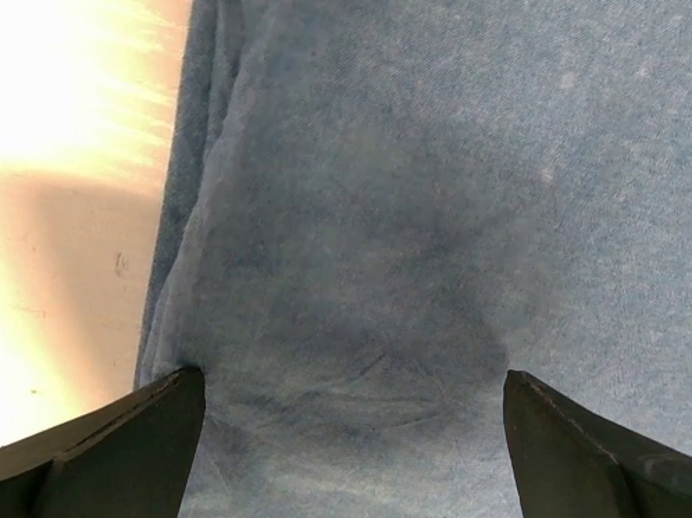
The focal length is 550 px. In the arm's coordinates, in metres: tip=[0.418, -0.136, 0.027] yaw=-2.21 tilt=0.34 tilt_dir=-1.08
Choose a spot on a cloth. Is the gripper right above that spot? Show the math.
Cloth: at (441, 186)
Going straight down, the gripper lands at: (347, 362)
Error right in the picture ≈ 0.024 m
Error up in the picture ≈ 0.051 m
Picture right, in the arm's axes = (cos(yaw), sin(yaw)) = (cos(-2.21), sin(-2.21)) = (-0.597, -0.803)
Picture up, in the arm's axes = (-sin(yaw), cos(yaw)) = (0.803, -0.597)
Move = error right × picture right + error up × picture up = 0.024 × (-0.597, -0.803) + 0.051 × (0.803, -0.597) = (0.027, -0.050) m
New position = tip + move = (0.418, -0.136) + (0.027, -0.050) = (0.445, -0.186) m
Length of the move = √(0.027² + (-0.050)²) = 0.057 m
Lined up (within 0.02 m)? 0.057 ≥ 0.02, so no
